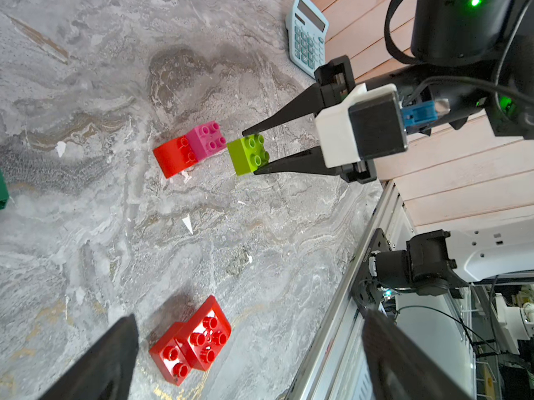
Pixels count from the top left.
Q: How far are the fingers' ends from the lime lego brick at [248, 154] in mm? No need to be exact. Write numbers in words.
A: one hundred sixty-eight millimetres
Q: How far off are the gripper fingertips from the pink brick at [207, 142] in mm? No need to be exact. Write numbers in words.
A: two hundred fourteen millimetres
